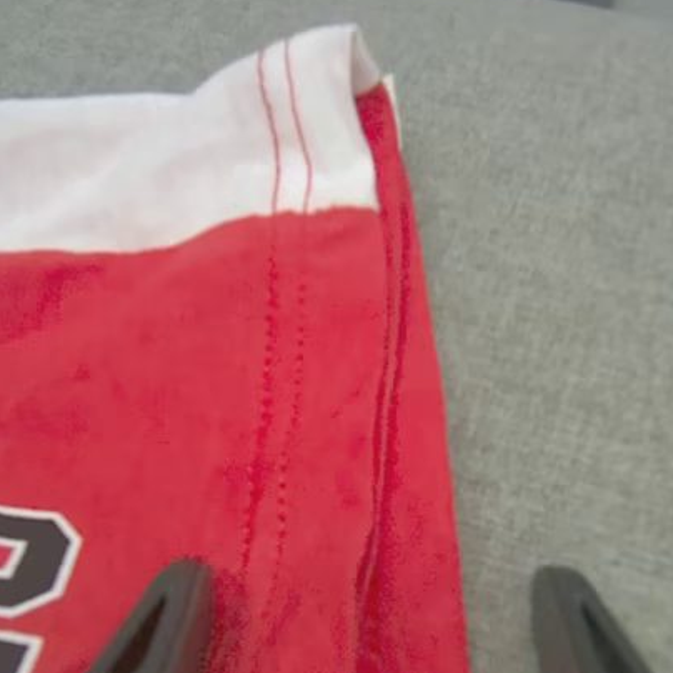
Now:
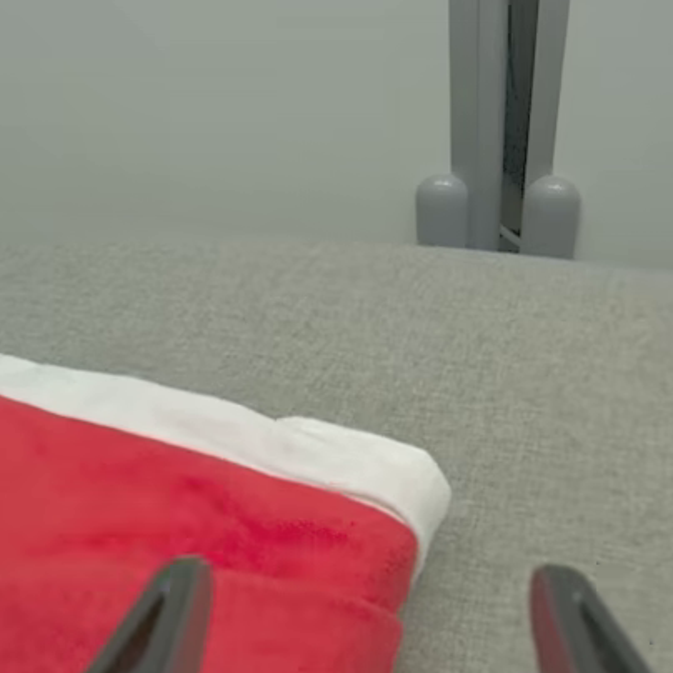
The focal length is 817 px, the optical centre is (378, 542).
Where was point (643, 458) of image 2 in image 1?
[555, 411]
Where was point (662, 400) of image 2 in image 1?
[619, 288]
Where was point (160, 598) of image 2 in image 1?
on the gripper
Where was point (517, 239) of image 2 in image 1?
out of view
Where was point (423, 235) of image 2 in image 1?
out of view
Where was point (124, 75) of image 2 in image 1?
out of view
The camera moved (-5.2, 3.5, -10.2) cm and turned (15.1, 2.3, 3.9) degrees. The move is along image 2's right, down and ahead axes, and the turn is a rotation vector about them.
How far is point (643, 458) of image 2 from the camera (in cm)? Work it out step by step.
Same point in image 1: (555, 411)
Lens distortion: small
Corrected for the turn = (555, 411) rotated by (-15.1, -2.3, -3.9) degrees = (518, 617)
Disparity in y = 617 − 458 = 159 px
Pixels from centre = 617 − 542 = 75 px
Depth = (focal length × move down − pixels from centre × move ahead) / disparity = (817 × 3.5 − 75 × (-10.2)) / 159 = (2859.5 − (-765)) / 159 = 3624.5 / 159 = 22.8 cm
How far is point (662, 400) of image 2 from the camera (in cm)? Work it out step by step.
Same point in image 1: (619, 288)
Lens distortion: small
Corrected for the turn = (619, 288) rotated by (-15.1, -2.3, -3.9) degrees = (564, 499)
Disparity in y = 499 − 400 = 99 px
Pixels from centre = 499 − 542 = -43 px
Depth = (focal length × move down − pixels from centre × move ahead) / disparity = (817 × 3.5 − (-43) × (-10.2)) / 99 = (2859.5 − 438.6) / 99 = 2420.9 / 99 = 24.5 cm
